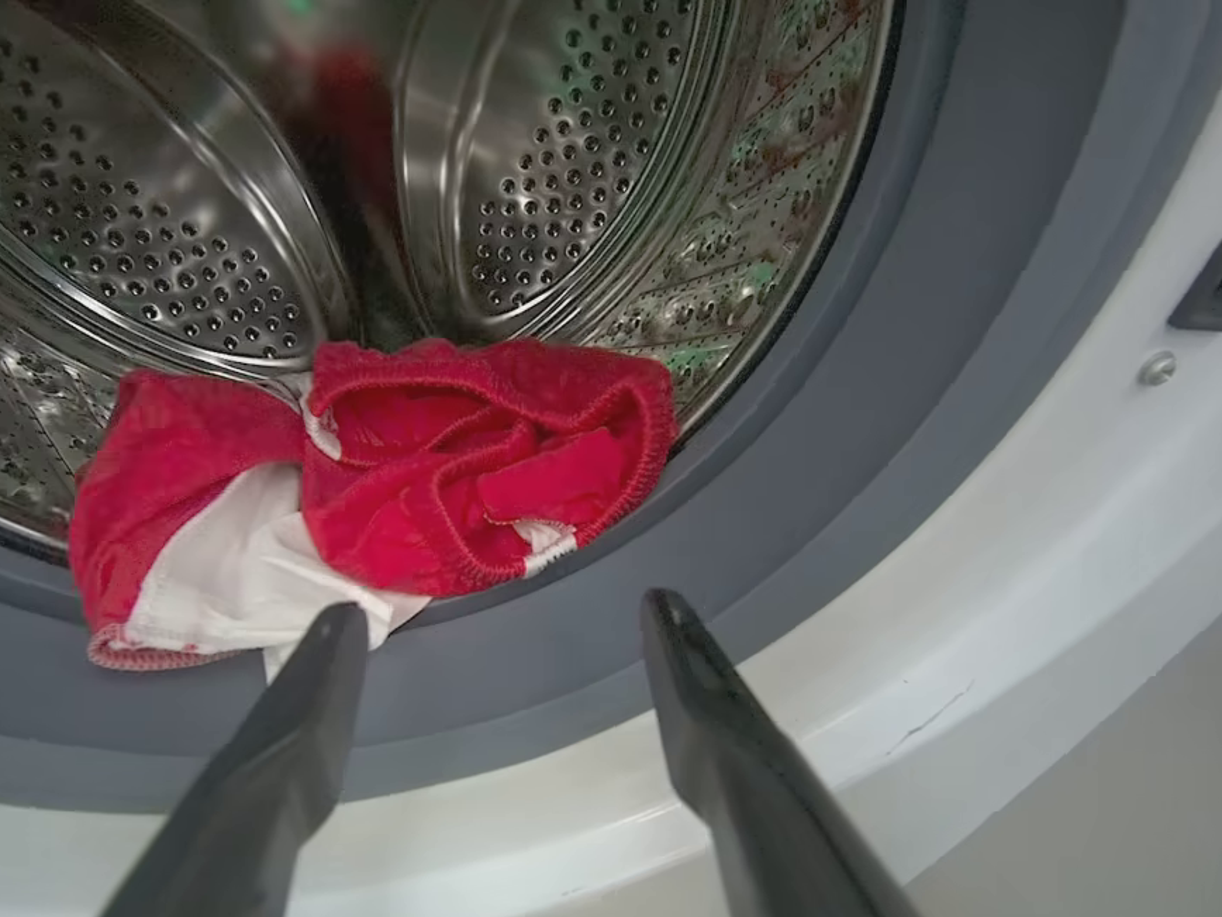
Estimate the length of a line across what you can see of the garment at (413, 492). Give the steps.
True span ≈ 17.8 cm
Endpoints: (69, 541), (665, 457)
Apparent span = sqrt((665 - 69)^2 + (541 - 457)^2) = 602 px
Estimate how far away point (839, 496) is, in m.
0.166
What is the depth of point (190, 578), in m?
0.194
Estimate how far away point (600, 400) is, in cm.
22.5
